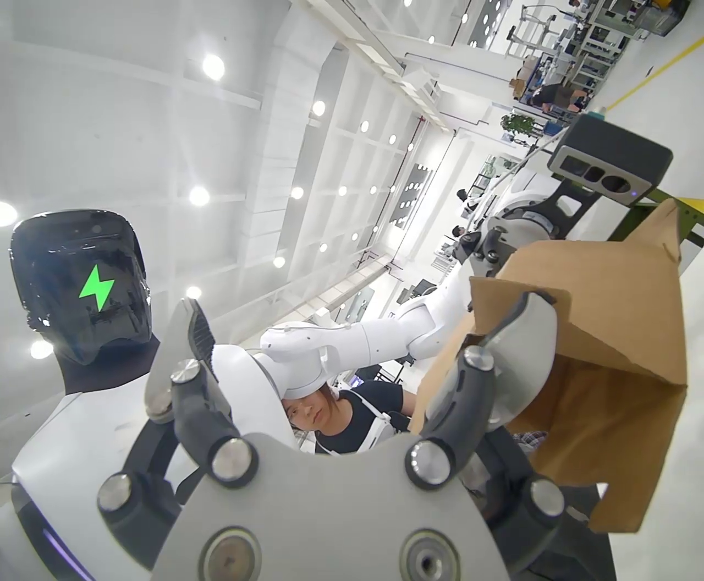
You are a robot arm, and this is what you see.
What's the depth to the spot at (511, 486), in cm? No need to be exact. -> 7 cm
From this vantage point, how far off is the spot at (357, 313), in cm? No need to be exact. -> 684 cm
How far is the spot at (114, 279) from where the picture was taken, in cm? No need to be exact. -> 36 cm
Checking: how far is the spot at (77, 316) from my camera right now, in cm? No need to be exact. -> 32 cm
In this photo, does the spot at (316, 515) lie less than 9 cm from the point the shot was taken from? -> Yes
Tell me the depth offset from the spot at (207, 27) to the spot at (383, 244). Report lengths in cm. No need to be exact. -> 426 cm
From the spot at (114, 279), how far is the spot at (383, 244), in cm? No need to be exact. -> 704 cm
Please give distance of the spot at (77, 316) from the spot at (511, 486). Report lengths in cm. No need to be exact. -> 46 cm
